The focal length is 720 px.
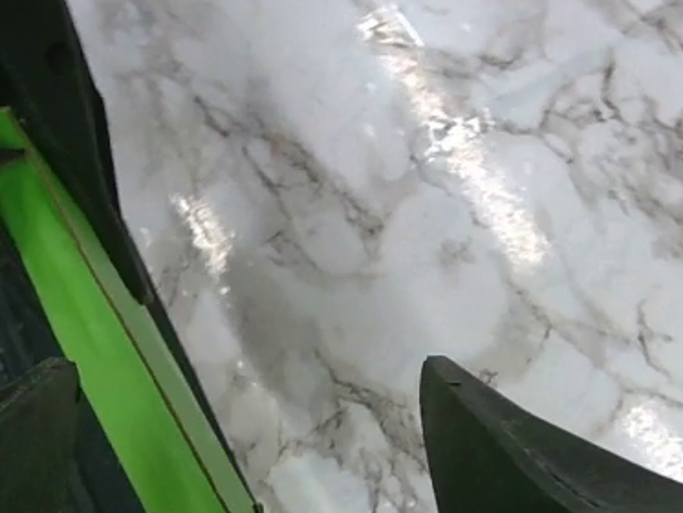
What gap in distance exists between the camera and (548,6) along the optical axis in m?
0.353

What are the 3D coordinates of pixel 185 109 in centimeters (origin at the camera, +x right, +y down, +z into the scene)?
(-8.4, -7.9, 38.4)

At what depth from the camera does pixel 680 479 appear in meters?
0.309

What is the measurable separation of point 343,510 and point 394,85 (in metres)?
0.207

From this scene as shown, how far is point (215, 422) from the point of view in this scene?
1.157ft

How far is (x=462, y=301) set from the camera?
0.339 m

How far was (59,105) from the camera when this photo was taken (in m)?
0.187

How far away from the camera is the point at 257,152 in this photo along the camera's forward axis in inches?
14.62

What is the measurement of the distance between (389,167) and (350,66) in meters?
0.057

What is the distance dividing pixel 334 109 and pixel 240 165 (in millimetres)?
56

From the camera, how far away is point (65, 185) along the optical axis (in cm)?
20.3

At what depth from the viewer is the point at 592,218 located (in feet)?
1.094

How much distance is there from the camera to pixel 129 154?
1.270ft

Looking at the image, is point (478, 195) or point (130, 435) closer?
point (130, 435)

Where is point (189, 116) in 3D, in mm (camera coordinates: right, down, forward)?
(-82, -75, 383)

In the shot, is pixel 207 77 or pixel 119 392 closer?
pixel 119 392

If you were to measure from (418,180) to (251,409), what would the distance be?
5.42 inches

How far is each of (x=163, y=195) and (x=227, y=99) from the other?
0.061 m

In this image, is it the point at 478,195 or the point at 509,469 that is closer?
the point at 509,469

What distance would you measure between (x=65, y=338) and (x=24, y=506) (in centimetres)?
8.7

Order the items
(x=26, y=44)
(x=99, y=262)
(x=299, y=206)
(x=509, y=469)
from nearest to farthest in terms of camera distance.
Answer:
1. (x=509, y=469)
2. (x=26, y=44)
3. (x=99, y=262)
4. (x=299, y=206)

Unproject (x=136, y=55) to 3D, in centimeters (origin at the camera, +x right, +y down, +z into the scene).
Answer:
(-11.5, -11.2, 39.6)

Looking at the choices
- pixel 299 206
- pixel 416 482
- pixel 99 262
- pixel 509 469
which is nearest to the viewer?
pixel 509 469
